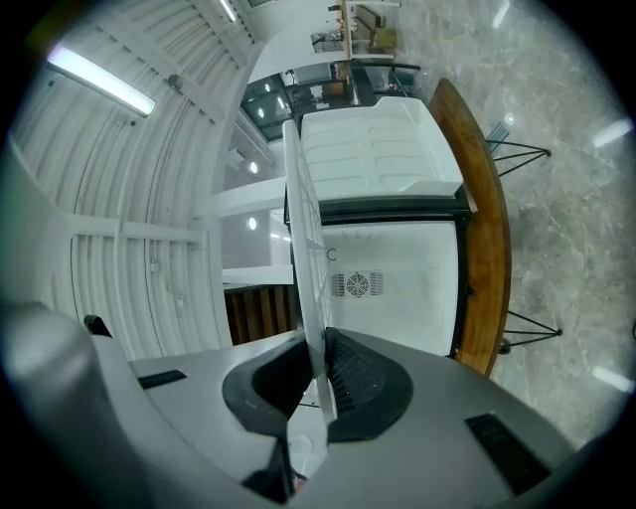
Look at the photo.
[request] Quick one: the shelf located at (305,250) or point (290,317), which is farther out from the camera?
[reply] point (290,317)
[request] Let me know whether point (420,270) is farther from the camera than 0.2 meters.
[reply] yes
